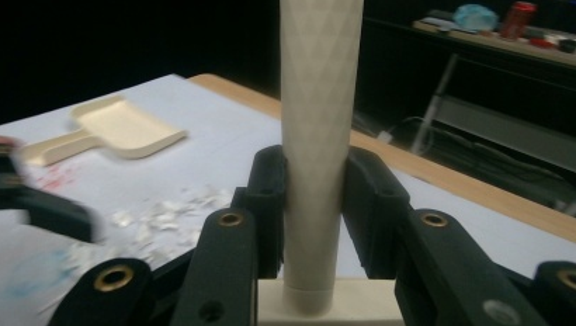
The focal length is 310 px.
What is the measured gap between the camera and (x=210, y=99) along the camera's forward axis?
0.59 metres

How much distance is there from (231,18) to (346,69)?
4.618ft

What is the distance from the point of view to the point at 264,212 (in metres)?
0.08

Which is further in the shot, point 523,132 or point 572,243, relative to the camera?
point 523,132

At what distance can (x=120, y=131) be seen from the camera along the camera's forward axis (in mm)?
467

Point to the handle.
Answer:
[319,135]

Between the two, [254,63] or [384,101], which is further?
[384,101]

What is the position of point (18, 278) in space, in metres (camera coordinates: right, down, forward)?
(-0.239, 0.103, 0.269)

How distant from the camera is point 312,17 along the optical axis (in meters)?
0.08

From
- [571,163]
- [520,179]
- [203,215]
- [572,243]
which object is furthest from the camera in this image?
[520,179]

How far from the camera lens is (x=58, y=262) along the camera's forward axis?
286mm

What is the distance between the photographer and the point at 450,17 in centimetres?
123.4

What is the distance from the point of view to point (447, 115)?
159.8 cm

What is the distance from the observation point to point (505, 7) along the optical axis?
1.21 m

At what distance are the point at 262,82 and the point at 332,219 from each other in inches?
61.88

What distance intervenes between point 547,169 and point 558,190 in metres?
0.11

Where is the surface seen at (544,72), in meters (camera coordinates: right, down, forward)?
(0.760, -0.269, 0.896)

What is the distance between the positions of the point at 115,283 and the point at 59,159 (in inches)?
16.92
